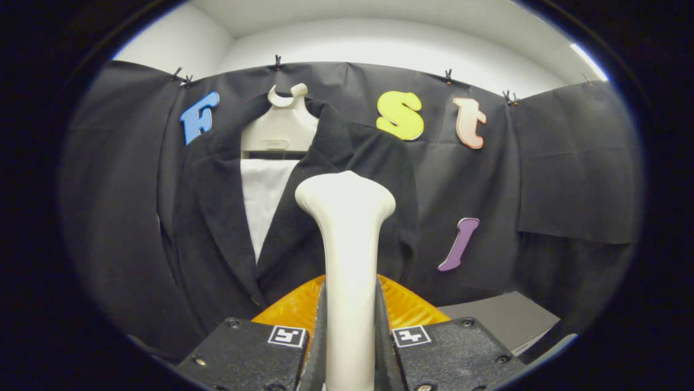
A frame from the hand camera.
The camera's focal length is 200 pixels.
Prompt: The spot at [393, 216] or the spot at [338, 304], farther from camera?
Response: the spot at [393, 216]

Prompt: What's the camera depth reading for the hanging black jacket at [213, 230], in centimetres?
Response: 21.6 cm

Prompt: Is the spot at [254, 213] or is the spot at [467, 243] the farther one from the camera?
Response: the spot at [467, 243]

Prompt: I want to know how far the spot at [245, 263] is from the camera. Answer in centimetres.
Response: 21.8 cm

